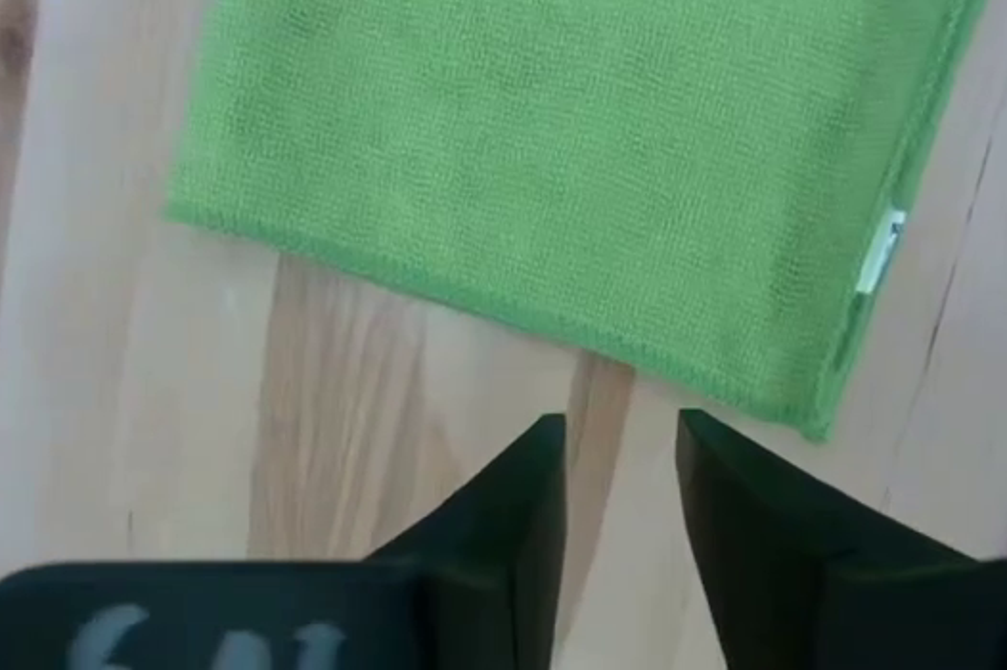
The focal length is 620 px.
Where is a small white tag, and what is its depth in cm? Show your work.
Position in the image: (889, 228)
Edges: (863, 294), (897, 208)
Size in pixels = √((897 - 863)² + (294 - 208)²) = 92 px
Real size ≈ 2.4 cm
Distance = focal length × real size / size in pixels = 620 × 2.4 / 92 = 16.2 cm
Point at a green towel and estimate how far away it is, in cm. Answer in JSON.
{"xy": [604, 159], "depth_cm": 16.9}
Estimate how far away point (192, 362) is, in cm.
18.3
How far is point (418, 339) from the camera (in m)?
0.177
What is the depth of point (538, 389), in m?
0.174
